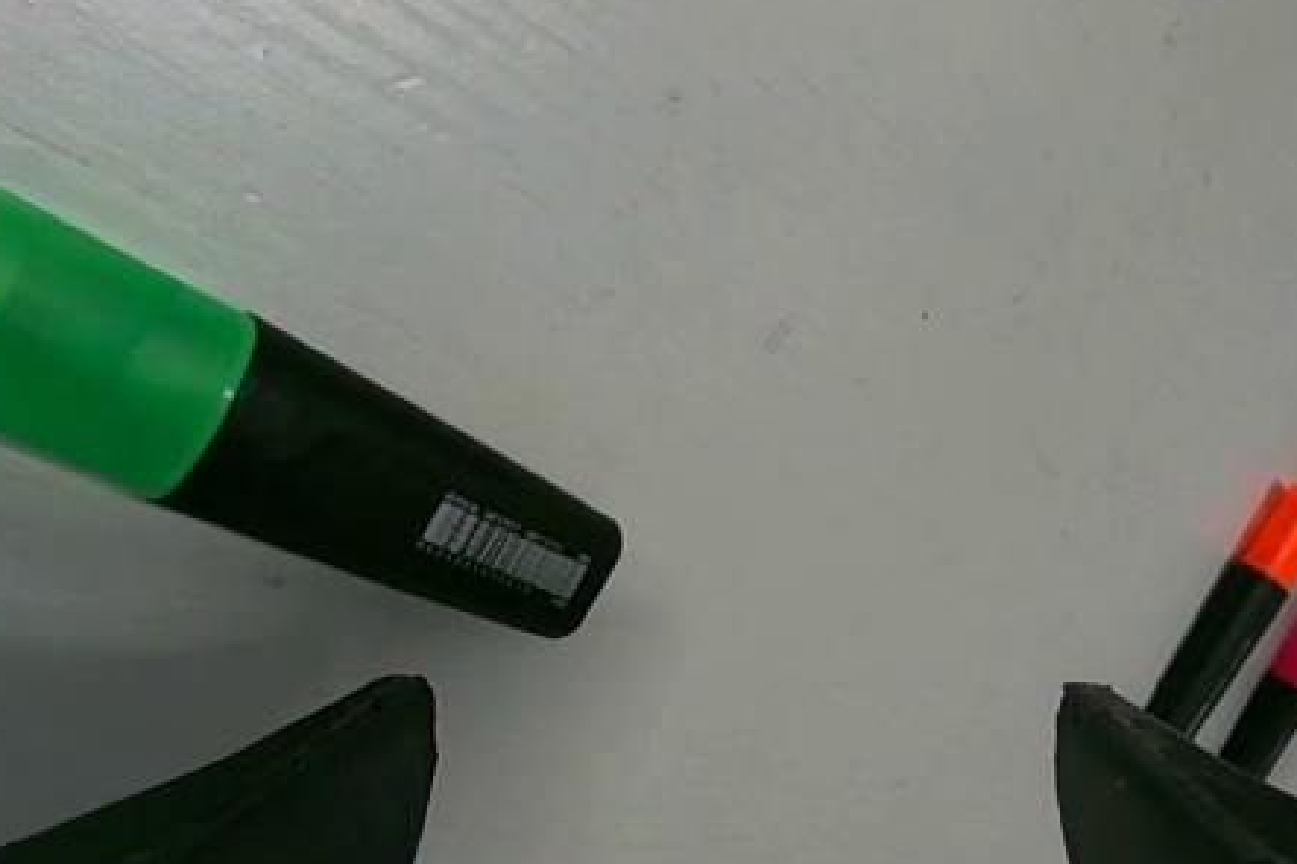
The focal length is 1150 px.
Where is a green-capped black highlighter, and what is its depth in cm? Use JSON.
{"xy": [30, 332], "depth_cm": 12.7}
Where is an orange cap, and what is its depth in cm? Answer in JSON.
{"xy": [1292, 528], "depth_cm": 37.3}
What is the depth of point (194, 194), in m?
0.15
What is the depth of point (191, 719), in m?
0.17
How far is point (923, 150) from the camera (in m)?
0.22
